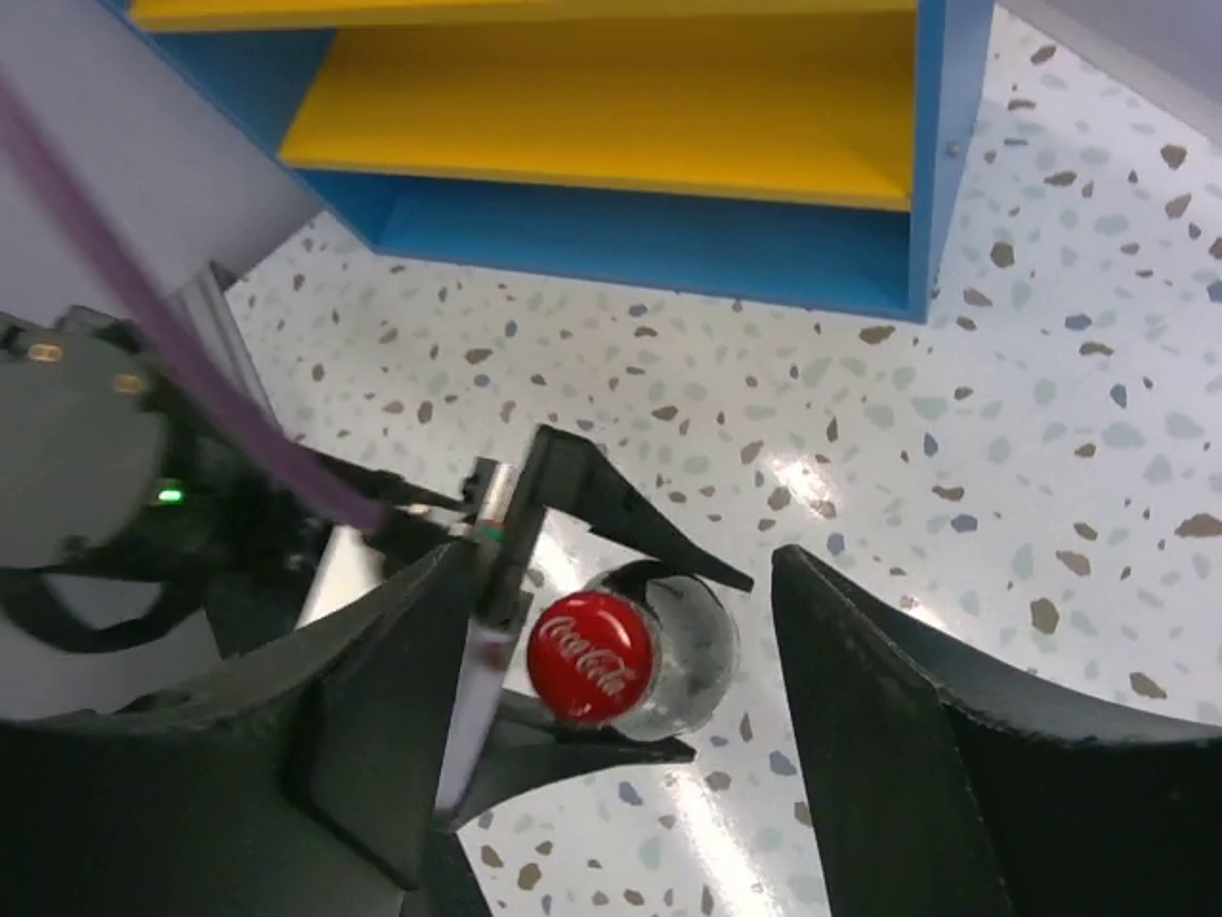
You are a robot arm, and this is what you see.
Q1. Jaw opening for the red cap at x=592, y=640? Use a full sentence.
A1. A gripper closing on the red cap at x=592, y=640 needs an opening of about 0.027 metres.

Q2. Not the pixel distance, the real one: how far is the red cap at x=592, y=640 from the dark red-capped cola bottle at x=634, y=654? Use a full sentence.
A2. The distance from the red cap at x=592, y=640 to the dark red-capped cola bottle at x=634, y=654 is 0.010 metres.

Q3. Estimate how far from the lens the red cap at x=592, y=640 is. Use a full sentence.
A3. The red cap at x=592, y=640 sits 0.163 metres from the camera.

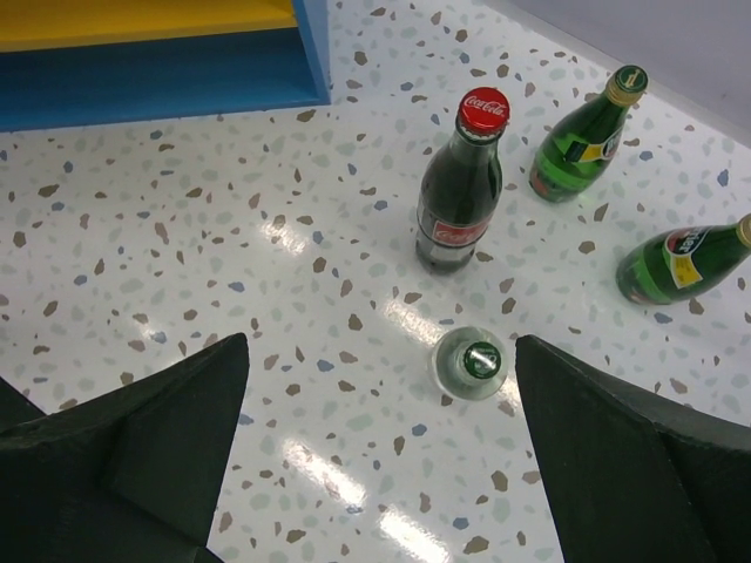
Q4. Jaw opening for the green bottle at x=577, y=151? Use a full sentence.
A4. A gripper closing on the green bottle at x=577, y=151 needs an opening of about 0.055 metres.

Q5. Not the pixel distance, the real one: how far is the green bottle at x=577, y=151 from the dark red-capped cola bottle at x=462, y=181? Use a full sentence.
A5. The distance from the green bottle at x=577, y=151 to the dark red-capped cola bottle at x=462, y=181 is 0.183 metres.

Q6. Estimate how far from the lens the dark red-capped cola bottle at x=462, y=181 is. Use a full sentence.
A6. The dark red-capped cola bottle at x=462, y=181 sits 0.304 metres from the camera.

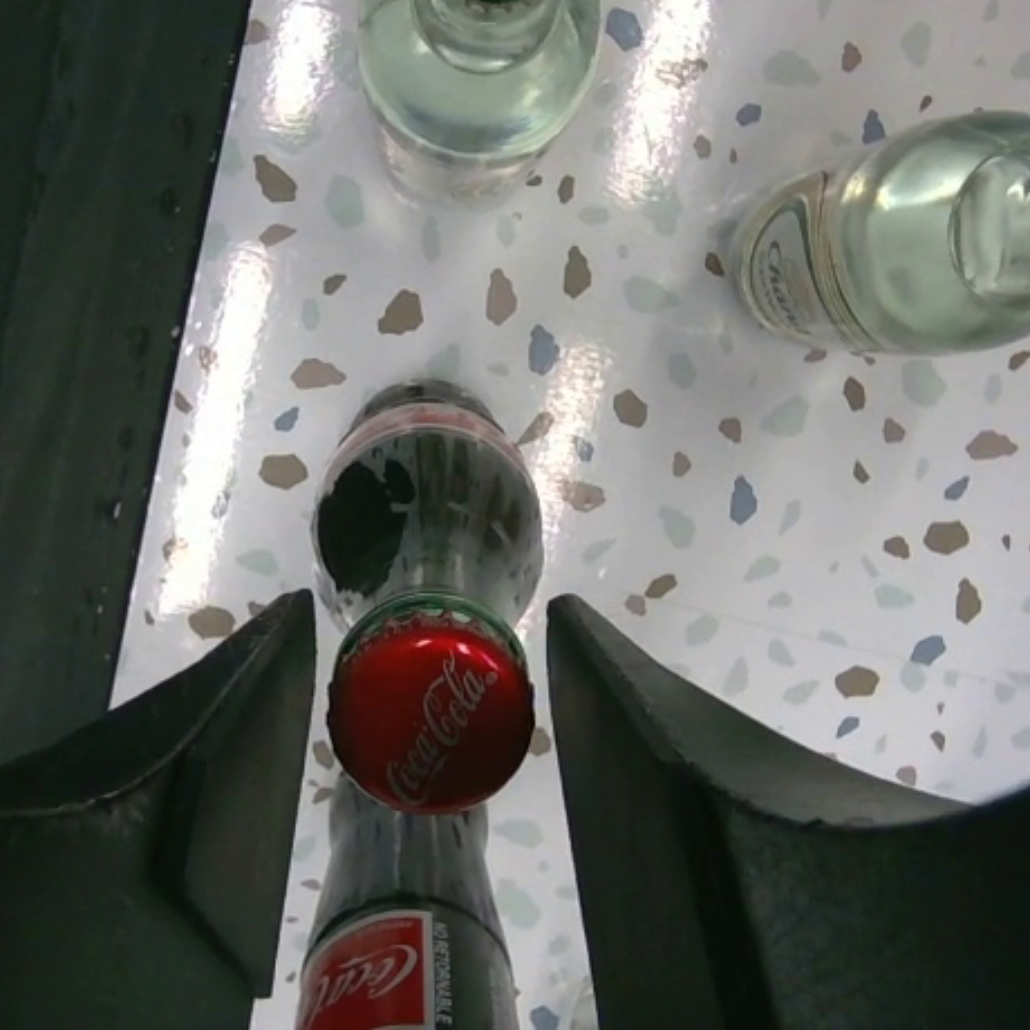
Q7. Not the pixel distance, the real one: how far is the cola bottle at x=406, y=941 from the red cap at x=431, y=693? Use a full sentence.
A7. The distance from the cola bottle at x=406, y=941 to the red cap at x=431, y=693 is 0.159 metres.

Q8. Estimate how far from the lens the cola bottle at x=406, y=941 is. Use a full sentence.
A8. The cola bottle at x=406, y=941 sits 0.240 metres from the camera.

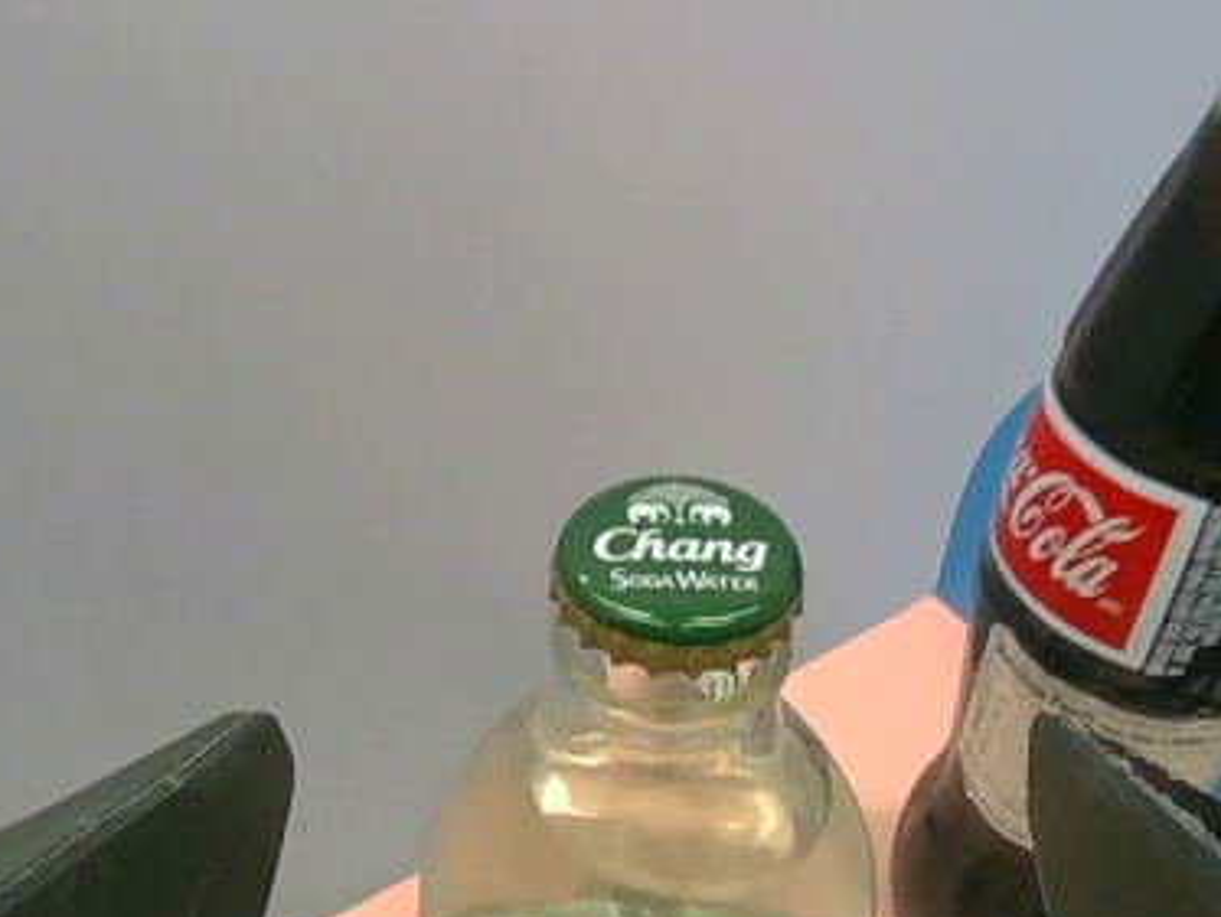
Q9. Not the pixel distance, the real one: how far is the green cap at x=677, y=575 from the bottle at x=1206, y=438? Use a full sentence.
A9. The distance from the green cap at x=677, y=575 to the bottle at x=1206, y=438 is 0.098 metres.

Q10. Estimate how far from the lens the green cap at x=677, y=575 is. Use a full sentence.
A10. The green cap at x=677, y=575 sits 0.136 metres from the camera.

